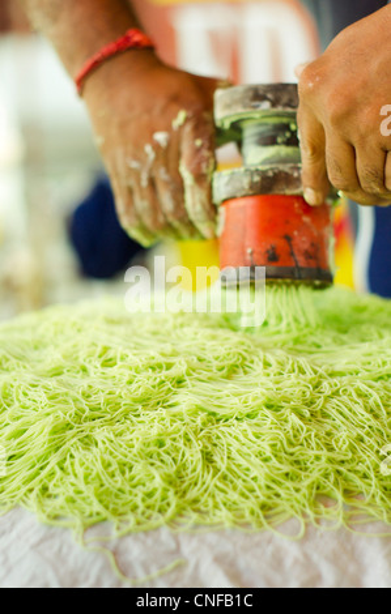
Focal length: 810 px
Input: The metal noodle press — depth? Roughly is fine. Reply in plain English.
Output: Maybe 57 cm.
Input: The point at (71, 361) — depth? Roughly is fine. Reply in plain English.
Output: Maybe 55 cm.
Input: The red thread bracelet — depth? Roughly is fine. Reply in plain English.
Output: Maybe 67 cm.
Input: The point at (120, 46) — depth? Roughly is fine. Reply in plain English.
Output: Maybe 67 cm.
